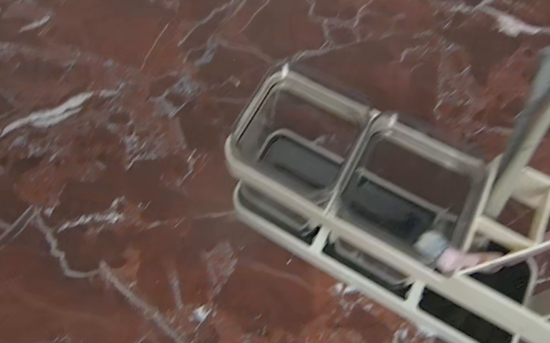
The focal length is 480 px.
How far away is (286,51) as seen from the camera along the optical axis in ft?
1.547

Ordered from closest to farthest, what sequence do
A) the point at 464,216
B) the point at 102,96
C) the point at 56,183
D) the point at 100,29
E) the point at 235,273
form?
the point at 464,216
the point at 235,273
the point at 56,183
the point at 102,96
the point at 100,29

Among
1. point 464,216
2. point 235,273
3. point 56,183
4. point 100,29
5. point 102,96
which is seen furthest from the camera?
point 100,29

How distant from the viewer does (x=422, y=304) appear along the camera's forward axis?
0.364m

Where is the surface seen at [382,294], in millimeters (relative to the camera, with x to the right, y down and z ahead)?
(78, 85, 364)

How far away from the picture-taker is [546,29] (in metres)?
0.489

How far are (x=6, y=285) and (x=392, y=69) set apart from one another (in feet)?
1.260

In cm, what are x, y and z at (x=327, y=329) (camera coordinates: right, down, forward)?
(3.8, 11.1, 37.0)

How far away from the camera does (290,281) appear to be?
383 mm

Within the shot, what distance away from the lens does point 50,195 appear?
1.331ft

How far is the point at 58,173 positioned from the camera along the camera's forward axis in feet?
1.358

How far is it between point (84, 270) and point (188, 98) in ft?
0.558

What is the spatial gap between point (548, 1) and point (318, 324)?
0.393 m

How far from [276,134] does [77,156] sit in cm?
18.0

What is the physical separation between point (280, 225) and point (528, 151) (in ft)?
0.594

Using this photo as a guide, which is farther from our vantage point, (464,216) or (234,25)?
(234,25)

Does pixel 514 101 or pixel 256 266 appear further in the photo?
pixel 514 101

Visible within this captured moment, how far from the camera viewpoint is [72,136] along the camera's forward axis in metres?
0.429

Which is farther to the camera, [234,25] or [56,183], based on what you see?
[234,25]

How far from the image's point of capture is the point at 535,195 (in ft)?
1.017

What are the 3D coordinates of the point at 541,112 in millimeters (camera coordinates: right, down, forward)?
(136, -29, 255)

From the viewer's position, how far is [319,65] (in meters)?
0.465

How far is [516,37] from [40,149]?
468mm
